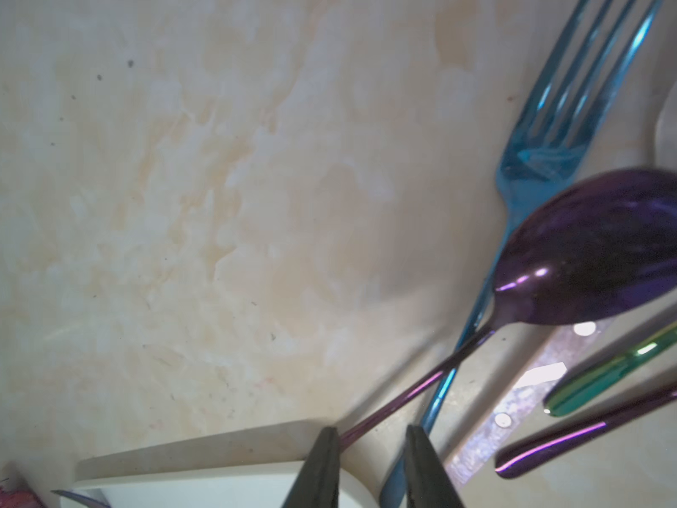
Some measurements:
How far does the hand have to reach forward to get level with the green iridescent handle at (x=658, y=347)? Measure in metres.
About 0.014 m.
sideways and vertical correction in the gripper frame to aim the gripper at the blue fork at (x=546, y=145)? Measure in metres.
To center the blue fork at (x=546, y=145) on the tool axis, the gripper moves 0.050 m right and 0.078 m up.
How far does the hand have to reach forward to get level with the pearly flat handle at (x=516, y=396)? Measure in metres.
About 0.020 m.
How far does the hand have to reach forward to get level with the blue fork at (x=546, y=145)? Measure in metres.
About 0.038 m.
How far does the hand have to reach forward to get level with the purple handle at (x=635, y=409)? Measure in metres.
About 0.010 m.
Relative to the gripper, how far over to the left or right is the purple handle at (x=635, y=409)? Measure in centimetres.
Around 9.0 cm right.
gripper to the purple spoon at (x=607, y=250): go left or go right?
From what I can see, right.
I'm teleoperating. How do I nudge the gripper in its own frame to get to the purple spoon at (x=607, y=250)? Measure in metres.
You'd move 0.056 m right, 0.056 m up and 0.008 m forward.
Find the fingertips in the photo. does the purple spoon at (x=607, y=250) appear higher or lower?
The purple spoon at (x=607, y=250) is higher in the photo.
